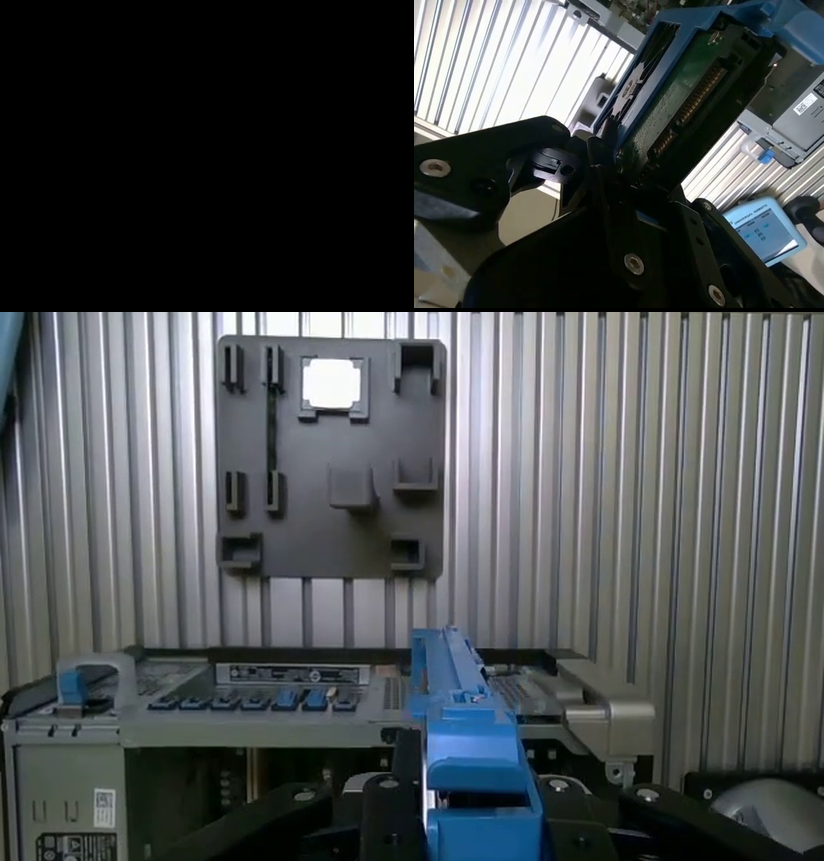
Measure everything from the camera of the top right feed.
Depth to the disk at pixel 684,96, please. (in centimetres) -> about 9.9 centimeters
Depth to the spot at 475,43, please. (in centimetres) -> about 43.8 centimeters
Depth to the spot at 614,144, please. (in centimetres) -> about 13.5 centimeters
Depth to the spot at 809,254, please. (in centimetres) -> about 84.0 centimeters
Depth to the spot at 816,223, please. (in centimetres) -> about 55.3 centimeters
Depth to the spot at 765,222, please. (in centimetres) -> about 54.8 centimeters
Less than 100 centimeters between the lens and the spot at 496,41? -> yes
